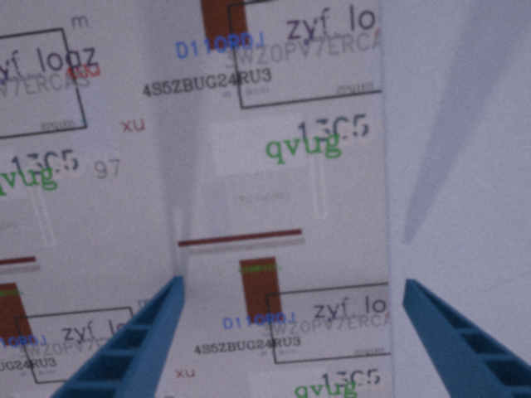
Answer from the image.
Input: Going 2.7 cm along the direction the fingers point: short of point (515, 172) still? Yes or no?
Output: No
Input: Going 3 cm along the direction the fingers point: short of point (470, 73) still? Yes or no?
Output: No
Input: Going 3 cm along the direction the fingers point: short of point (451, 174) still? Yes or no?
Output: No
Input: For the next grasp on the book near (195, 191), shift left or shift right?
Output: Left
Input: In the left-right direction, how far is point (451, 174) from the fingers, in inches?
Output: Right: 2.1 in
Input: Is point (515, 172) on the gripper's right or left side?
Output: Right
